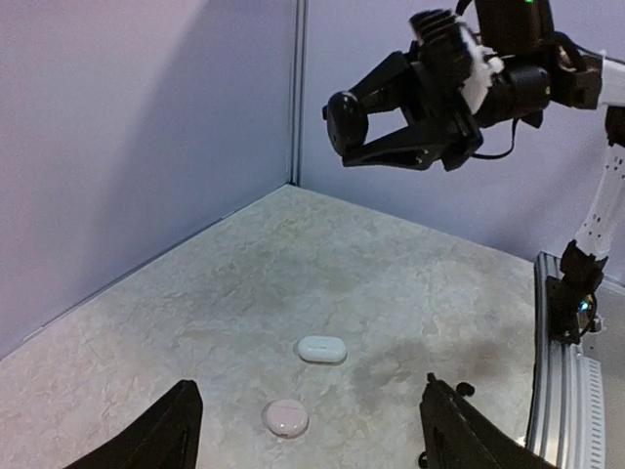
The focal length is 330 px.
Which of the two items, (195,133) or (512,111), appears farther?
(195,133)

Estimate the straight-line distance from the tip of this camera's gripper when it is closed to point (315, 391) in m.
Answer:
0.343

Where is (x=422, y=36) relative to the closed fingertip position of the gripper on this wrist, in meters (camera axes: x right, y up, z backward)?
(0.062, 0.160, -0.063)

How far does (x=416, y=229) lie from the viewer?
0.773 meters

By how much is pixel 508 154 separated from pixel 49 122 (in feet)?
2.944

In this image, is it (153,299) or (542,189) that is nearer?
(153,299)

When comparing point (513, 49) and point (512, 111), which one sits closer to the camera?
point (513, 49)

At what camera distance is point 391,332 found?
49.1cm

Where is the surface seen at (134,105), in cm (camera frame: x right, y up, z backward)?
(-30.5, 21.7, -49.6)

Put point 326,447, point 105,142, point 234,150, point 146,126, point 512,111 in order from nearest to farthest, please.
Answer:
1. point 512,111
2. point 326,447
3. point 105,142
4. point 146,126
5. point 234,150

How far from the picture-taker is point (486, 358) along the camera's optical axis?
441mm

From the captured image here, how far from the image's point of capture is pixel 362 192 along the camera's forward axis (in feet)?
3.028

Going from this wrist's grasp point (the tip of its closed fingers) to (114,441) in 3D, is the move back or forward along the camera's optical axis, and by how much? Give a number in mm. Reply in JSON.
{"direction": "back", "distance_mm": 34}

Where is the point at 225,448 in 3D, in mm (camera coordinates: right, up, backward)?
(-97, -251, -317)

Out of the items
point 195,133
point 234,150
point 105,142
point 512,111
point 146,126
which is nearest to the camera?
point 512,111

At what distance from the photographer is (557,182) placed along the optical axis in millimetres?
619

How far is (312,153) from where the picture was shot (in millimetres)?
955

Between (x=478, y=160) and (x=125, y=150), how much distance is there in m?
0.751

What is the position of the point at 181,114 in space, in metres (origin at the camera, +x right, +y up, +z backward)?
(-0.252, 0.226, -0.593)

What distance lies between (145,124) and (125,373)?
0.419 meters

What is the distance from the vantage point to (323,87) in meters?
0.846

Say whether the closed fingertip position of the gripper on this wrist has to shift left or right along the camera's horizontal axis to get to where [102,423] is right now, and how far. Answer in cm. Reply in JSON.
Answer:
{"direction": "left", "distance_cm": 26.3}

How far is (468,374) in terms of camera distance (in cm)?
41.7

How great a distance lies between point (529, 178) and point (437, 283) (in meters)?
0.355

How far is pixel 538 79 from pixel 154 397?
54.9 centimetres

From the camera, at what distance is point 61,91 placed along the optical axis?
1.222 feet

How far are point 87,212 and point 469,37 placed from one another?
22.67 inches
